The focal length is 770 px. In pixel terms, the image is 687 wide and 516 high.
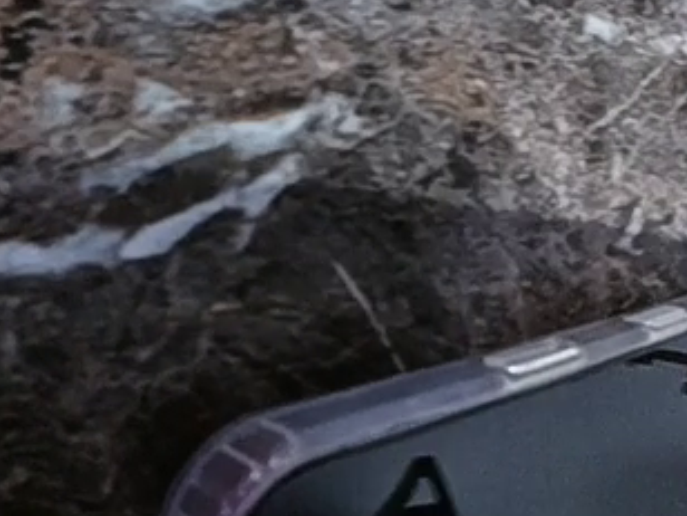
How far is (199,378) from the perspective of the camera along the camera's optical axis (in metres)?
0.103

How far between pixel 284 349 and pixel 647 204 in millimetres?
86

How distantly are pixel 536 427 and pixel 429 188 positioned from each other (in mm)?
40

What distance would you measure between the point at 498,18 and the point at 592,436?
0.070 meters

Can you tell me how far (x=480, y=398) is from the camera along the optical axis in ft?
0.325

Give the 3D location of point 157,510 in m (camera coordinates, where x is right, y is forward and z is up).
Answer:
(-0.026, 0.102, -0.036)

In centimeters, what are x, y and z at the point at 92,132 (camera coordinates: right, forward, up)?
(-3.1, 9.1, 1.6)

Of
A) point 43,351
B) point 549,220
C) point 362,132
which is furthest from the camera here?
point 549,220

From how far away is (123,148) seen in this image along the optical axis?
94mm

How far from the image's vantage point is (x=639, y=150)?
0.147m

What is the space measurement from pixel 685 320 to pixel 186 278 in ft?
0.310

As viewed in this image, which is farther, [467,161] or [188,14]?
[467,161]

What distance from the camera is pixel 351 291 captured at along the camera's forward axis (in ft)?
0.375

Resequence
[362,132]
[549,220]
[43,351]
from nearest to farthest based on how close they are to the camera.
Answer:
[43,351]
[362,132]
[549,220]

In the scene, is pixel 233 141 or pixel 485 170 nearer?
pixel 233 141

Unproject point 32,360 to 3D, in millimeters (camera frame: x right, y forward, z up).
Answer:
(-39, 90, -13)

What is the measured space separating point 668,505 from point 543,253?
0.202 feet

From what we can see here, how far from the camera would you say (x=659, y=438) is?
0.447 ft

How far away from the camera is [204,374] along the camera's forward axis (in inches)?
4.06

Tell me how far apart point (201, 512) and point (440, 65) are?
0.251 feet

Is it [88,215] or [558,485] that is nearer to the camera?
[88,215]

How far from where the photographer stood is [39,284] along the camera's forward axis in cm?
9.0

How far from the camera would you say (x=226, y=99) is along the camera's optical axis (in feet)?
0.329
